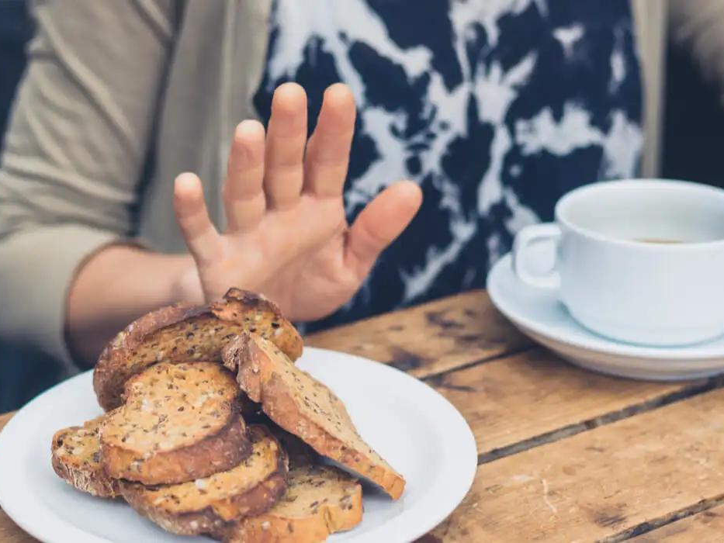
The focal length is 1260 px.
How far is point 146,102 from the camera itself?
48.8 inches

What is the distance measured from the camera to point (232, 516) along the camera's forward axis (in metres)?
0.68

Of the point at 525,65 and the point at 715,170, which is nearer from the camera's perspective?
the point at 525,65

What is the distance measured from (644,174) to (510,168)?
7.9 inches

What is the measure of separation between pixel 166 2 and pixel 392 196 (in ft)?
1.40

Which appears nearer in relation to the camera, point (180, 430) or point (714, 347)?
point (180, 430)

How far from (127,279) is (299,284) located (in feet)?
0.61

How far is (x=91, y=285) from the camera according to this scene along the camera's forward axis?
1.10m

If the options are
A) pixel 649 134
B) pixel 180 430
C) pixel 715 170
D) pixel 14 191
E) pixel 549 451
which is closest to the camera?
pixel 180 430

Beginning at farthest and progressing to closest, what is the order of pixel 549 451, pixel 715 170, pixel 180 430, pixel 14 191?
pixel 715 170 → pixel 14 191 → pixel 549 451 → pixel 180 430

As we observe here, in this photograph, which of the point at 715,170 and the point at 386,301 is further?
the point at 715,170

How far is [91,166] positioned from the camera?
122 cm

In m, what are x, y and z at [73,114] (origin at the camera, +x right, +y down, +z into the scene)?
(-0.28, -0.15, 1.20)

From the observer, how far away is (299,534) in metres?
0.67

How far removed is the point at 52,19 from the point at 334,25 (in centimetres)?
27

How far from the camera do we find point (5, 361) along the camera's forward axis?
5.08 ft

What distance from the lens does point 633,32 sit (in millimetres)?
1346

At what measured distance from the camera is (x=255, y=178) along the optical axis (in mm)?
845

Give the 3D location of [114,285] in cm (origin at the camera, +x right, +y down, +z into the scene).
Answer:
(-21, 1, 108)

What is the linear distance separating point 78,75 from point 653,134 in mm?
640

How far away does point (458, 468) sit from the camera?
2.45 feet

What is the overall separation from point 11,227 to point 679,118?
1.07 m

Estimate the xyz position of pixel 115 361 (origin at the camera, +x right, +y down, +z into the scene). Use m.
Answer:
(-0.16, 0.06, 0.79)
